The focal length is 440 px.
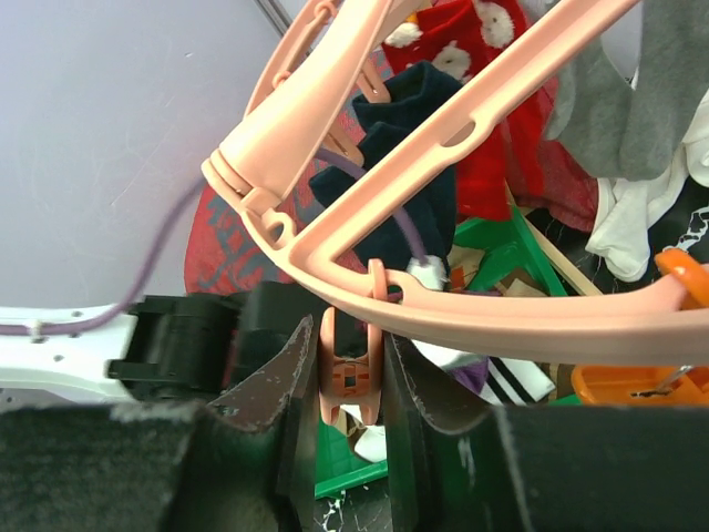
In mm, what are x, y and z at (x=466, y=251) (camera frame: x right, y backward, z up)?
(136, -546, 25)

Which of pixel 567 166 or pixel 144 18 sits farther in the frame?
pixel 144 18

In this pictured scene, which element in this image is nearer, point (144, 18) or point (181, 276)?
point (144, 18)

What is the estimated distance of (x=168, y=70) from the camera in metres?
0.775

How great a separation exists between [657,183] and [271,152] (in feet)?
1.555

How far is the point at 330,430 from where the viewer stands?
1.751 feet

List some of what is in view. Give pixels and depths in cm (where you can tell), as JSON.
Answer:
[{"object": "red sock", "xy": [476, 67]}, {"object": "pink clip", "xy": [350, 379], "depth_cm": 12.2}, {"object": "navy sock", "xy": [379, 143]}, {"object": "white sock", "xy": [632, 227], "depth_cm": 45.2}, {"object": "grey sock", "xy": [654, 89]}, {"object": "hanger", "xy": [521, 321]}]

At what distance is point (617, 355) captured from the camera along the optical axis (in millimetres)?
77

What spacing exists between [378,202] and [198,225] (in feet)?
2.027

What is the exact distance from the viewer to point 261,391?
84 millimetres

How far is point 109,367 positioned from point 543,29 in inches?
11.90

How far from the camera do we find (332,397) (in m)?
0.124

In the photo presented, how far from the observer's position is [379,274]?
0.110 m

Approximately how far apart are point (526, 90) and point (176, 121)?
0.826 m

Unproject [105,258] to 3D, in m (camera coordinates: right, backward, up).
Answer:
(-0.462, -0.786, 0.022)

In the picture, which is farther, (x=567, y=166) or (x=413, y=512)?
(x=567, y=166)

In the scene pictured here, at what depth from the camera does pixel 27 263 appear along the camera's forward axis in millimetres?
707

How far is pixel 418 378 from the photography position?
90 millimetres
